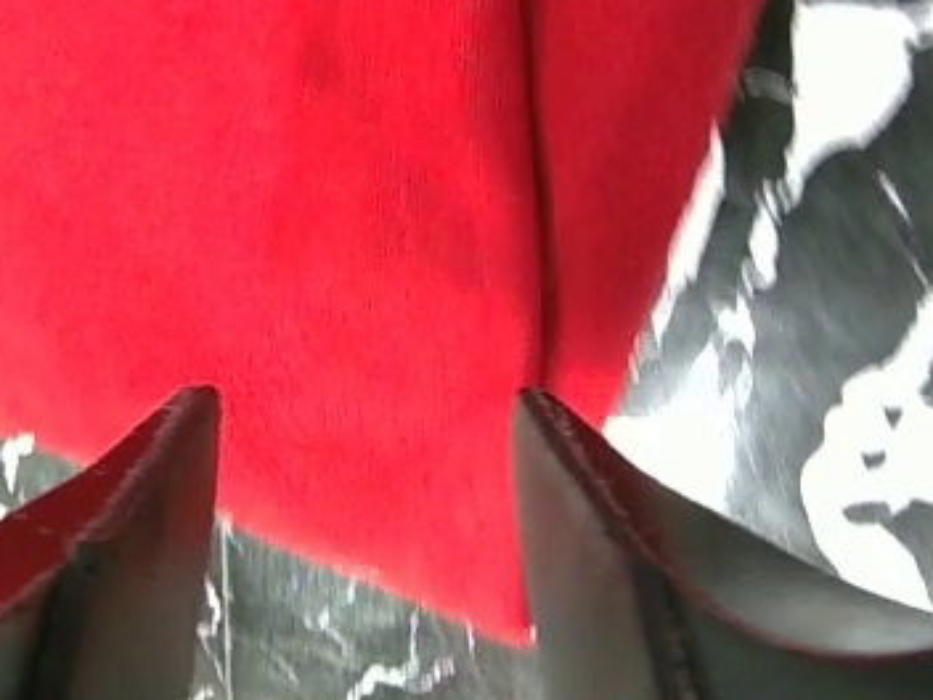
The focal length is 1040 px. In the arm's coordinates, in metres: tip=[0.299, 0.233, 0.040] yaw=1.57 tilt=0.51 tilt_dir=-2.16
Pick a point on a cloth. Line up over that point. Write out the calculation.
Cloth: at (178, 30)
Going straight down, the gripper lands at: (403, 353)
Offset right in the picture: about -0.035 m
Offset up in the picture: about 0.047 m
Picture right, in the arm's axes = (cos(yaw), sin(yaw)) = (cos(1.57), sin(1.57)) = (0.001, 1.000)
Picture up, in the arm's axes = (-sin(yaw), cos(yaw)) = (-1.000, 0.001)
Move = offset right * picture right + offset up * picture up = -0.035 * (0.001, 1.000) + 0.047 * (-1.000, 0.001) = (-0.047, -0.035) m
Target = tip + move = (0.299, 0.233) + (-0.047, -0.035) = (0.252, 0.198) m
Length of the move = sqrt((-0.047)^2 + (-0.035)^2) = 0.059 m
Lined up to begin with (within 0.02 m)? 0.059 >= 0.02, so no
